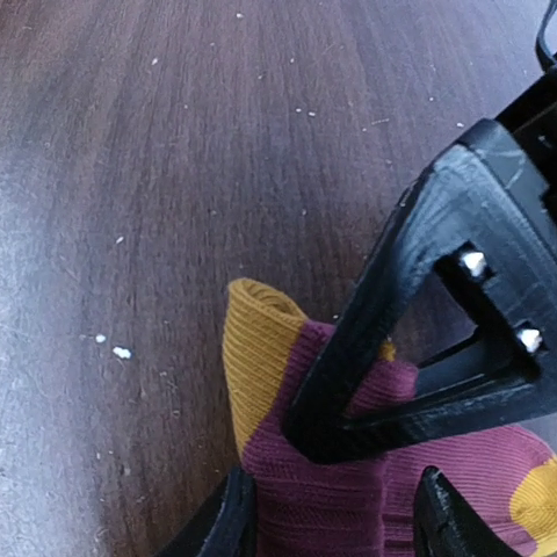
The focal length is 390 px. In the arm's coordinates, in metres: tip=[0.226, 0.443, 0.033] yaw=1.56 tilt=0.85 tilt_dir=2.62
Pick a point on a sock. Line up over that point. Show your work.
Sock: at (352, 507)
Where the gripper would land: (324, 483)
Error right in the picture ≈ 0.008 m
Error up in the picture ≈ -0.009 m
Picture right, in the arm's axes = (cos(yaw), sin(yaw)) = (cos(1.56), sin(1.56)) = (0.011, 1.000)
Picture up, in the arm's axes = (-sin(yaw), cos(yaw)) = (-1.000, 0.011)
Move = error right × picture right + error up × picture up = 0.008 × (0.011, 1.000) + (-0.009) × (-1.000, 0.011) = (0.009, 0.008) m
Goal = tip + move = (0.226, 0.443) + (0.009, 0.008) = (0.235, 0.451) m
Distance to move = √(0.009² + 0.008²) = 0.012 m
Lined up to begin with (within 0.02 m)? 0.012 < 0.02, so yes
